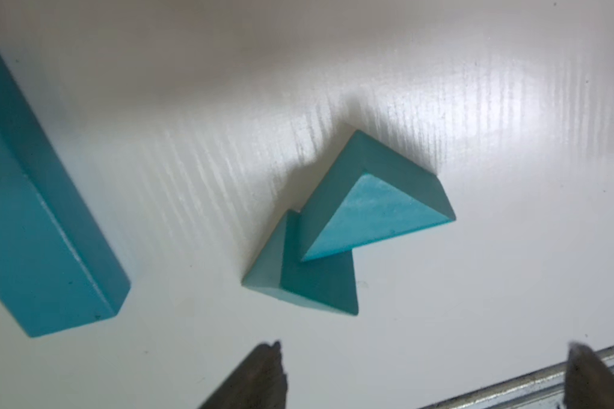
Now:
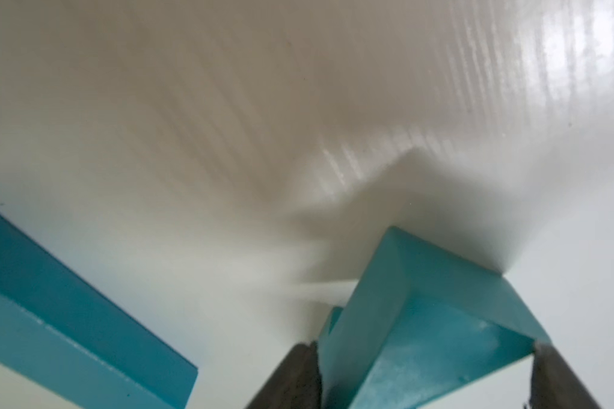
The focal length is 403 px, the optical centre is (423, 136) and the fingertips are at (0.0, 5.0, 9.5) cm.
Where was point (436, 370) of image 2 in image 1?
[377, 223]
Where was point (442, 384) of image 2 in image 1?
[380, 233]
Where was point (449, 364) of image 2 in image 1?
[386, 221]
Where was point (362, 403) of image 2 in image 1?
[326, 234]
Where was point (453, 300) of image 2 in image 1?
[393, 182]
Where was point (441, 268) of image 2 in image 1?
[390, 160]
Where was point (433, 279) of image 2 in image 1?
[383, 166]
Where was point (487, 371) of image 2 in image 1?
[411, 230]
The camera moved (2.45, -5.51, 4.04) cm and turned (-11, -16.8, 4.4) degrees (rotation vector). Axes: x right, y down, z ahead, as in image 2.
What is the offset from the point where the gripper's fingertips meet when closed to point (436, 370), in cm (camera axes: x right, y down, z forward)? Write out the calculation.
Same point in image 1: (377, 223)
Lens distortion: small
Without the rotation = (377, 223) rotated by (11, 16.8, -4.4) degrees = (500, 143)
Parallax in y = 143 - 370 = -227 px
Pixels from centre = 143 - 136 = 7 px
Depth = (focal length * move down - pixels from centre * move ahead) / parallax = (403 * (-5.51) - 7 * 4.04) / (-227) = (-2220.53 - 28.28) / (-227) = -2248.81 / (-227) = 9.9 cm
Right of the camera ~ 0.3 cm
Down from the camera ~ 5.4 cm
From the fingertips = (right, down, depth) - fingertips = (0.3, 5.4, 9.9) - (0.0, 5.0, 9.5) = (0.3, 0.4, 0.4) cm
Between the fingers? yes
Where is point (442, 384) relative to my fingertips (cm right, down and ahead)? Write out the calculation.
Same point in image 1: (380, 233)
Lens distortion: small
Without the rotation = (380, 233) rotated by (11, 16.8, -4.4) degrees = (504, 153)
Parallax in y = 153 - 384 = -231 px
Pixels from centre = 153 - 136 = 17 px
Depth = (focal length * move down - pixels from centre * move ahead) / parallax = (403 * (-5.51) - 17 * 4.04) / (-231) = (-2220.53 - 68.68) / (-231) = -2289.21 / (-231) = 9.9 cm
Right of the camera ~ 0.5 cm
Down from the camera ~ 5.7 cm
From the fingertips = (right, down, depth) - fingertips = (0.5, 5.7, 9.9) - (0.0, 5.0, 9.5) = (0.5, 0.7, 0.4) cm
Between the fingers? yes
